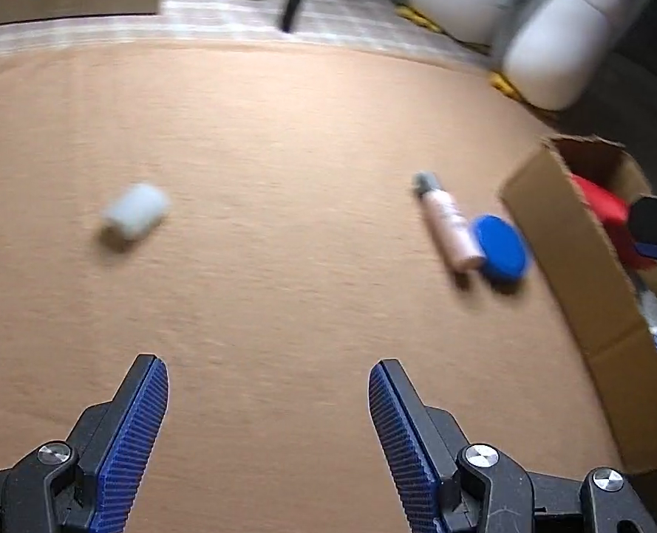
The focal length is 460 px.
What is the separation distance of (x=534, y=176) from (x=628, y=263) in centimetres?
10.7

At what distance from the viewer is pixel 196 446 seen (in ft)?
0.587

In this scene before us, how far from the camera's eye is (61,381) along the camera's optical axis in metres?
0.168

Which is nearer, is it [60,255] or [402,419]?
[402,419]

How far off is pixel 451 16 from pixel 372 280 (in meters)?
0.398

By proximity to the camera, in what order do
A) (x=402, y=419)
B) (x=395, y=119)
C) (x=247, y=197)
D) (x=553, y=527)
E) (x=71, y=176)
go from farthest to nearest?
1. (x=395, y=119)
2. (x=247, y=197)
3. (x=71, y=176)
4. (x=402, y=419)
5. (x=553, y=527)

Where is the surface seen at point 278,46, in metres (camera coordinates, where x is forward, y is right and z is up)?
(0.351, -0.038, 0.186)

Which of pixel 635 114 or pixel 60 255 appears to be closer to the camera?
pixel 60 255

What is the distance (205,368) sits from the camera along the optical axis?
198mm

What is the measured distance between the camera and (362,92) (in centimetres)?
35.8

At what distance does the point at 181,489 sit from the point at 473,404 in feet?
0.535

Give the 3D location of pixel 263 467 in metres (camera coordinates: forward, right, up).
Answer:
(0.185, -0.026, -0.089)

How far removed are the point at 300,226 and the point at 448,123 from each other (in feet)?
0.664

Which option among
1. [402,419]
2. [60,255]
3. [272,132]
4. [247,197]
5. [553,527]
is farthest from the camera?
[272,132]

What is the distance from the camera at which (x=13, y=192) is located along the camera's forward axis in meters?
0.198

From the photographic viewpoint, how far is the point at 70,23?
0.925ft

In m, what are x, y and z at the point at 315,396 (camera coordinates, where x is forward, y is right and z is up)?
(0.212, -0.005, -0.062)

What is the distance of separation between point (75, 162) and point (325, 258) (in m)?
0.153

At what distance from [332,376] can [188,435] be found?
76 millimetres

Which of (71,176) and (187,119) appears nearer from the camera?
(71,176)

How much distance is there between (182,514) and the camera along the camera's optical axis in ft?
0.529

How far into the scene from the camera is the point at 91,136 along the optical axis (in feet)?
0.773

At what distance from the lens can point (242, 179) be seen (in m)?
0.261
